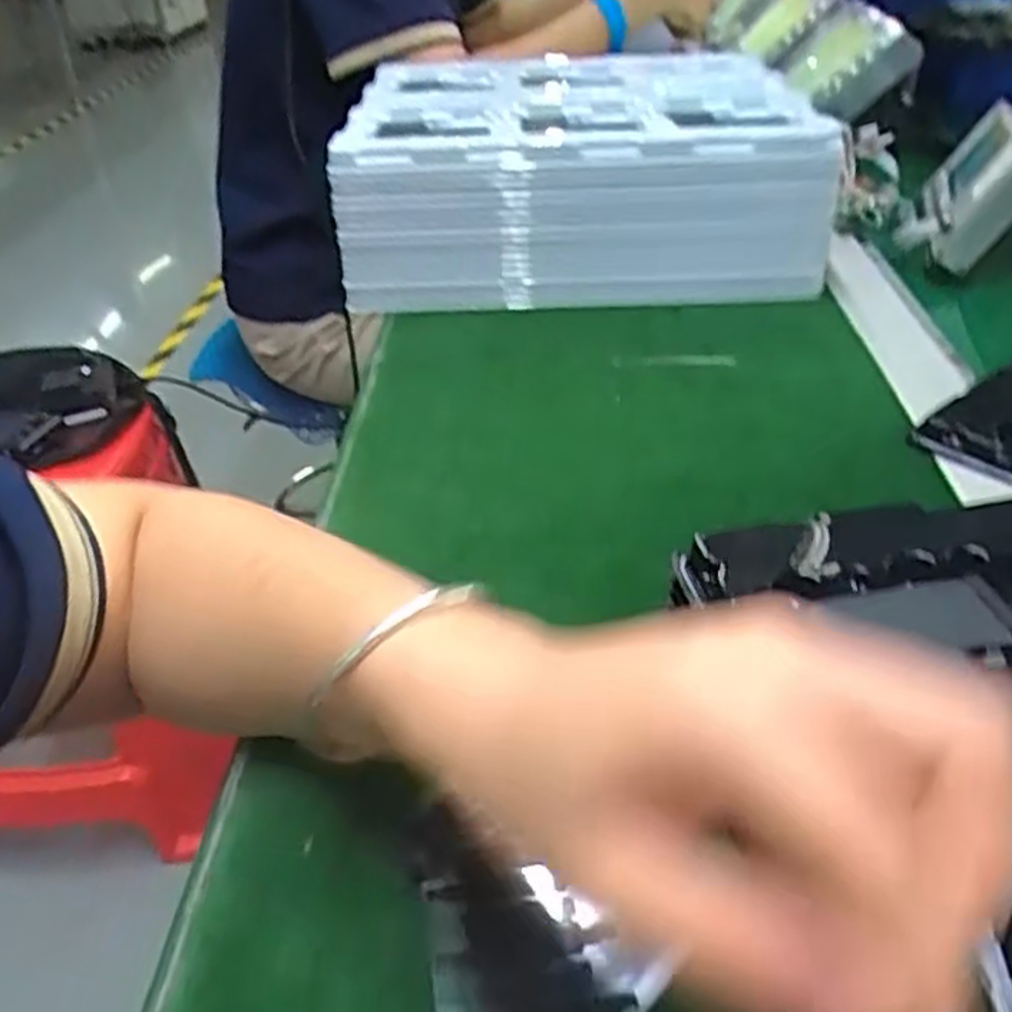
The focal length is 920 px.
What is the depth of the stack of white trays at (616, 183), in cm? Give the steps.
Edges: (329, 183), (844, 166)
True size ≈ 40.4 cm
Apparent size = sqrt((844 - 329)^2 + (183 - 166)^2) = 515 px
Depth = focal length * true size / apparent size = 920 * 40.4 / 515 = 72.2 cm
